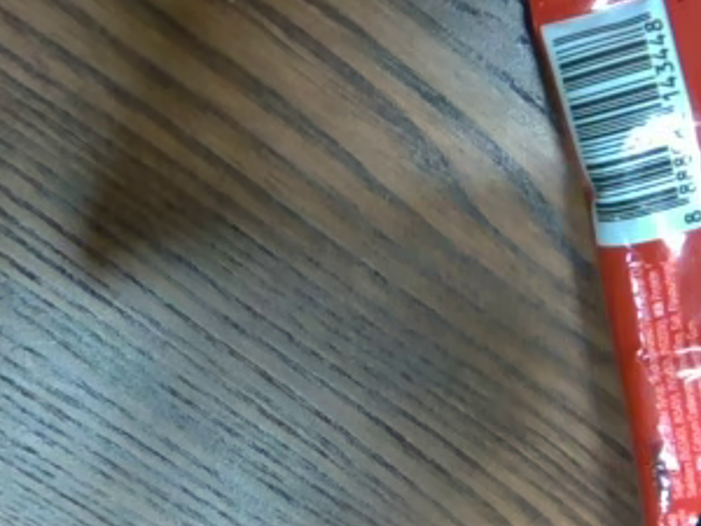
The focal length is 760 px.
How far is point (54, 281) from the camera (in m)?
0.129
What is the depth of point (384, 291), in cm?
12.4
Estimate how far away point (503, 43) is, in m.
0.108
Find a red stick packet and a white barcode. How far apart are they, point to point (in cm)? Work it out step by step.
Red stick packet: at (667, 5), depth ≈ 10.1 cm
White barcode: at (615, 59), depth ≈ 10.3 cm
Gap in the image plane ≈ 0.9 cm
Depth gap = 10.3 - 10.1 = 0.2 cm
Distance = √(gap in the image plane² + depth gap²) = √(0.9² + 0.2²) = 0.9 cm
